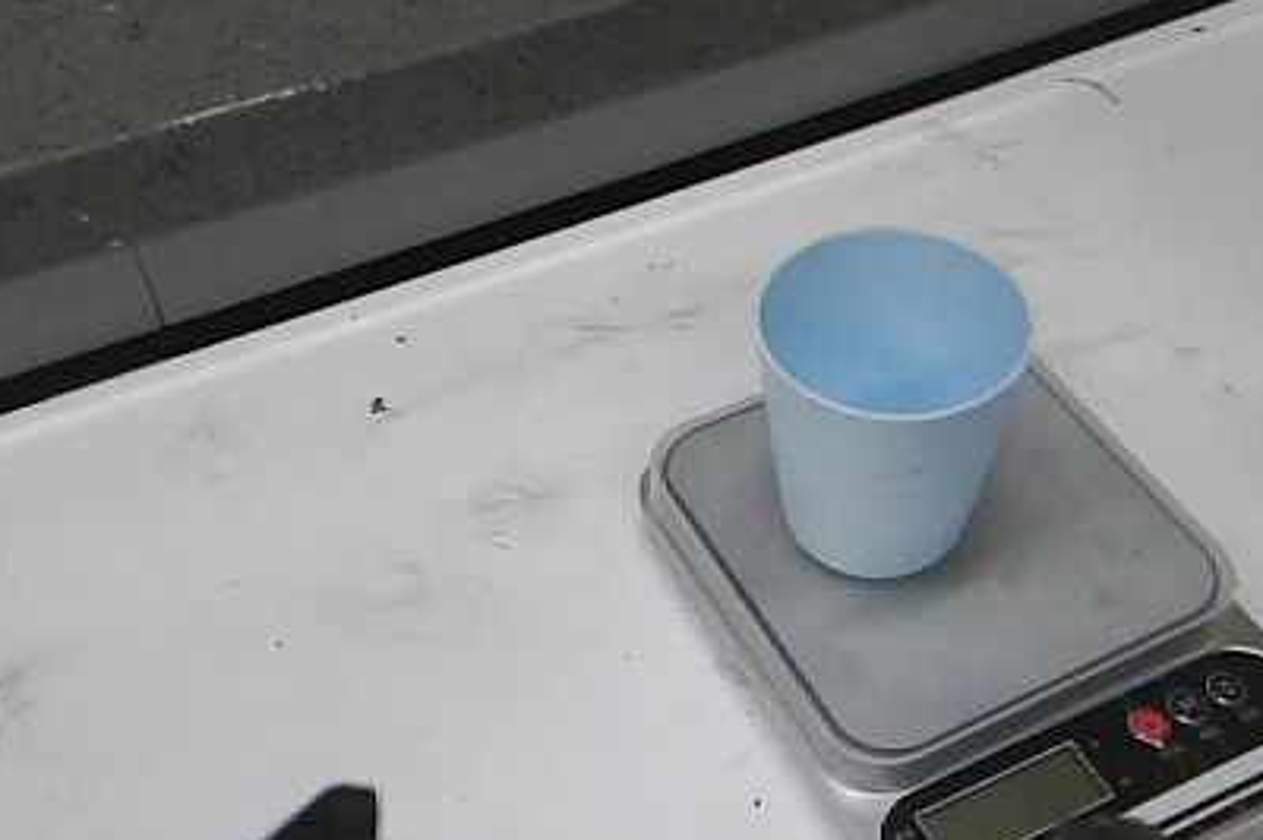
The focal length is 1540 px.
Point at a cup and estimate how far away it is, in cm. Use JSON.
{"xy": [895, 333], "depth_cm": 45.3}
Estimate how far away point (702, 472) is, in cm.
49.2
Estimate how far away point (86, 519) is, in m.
0.527
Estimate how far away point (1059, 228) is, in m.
0.630
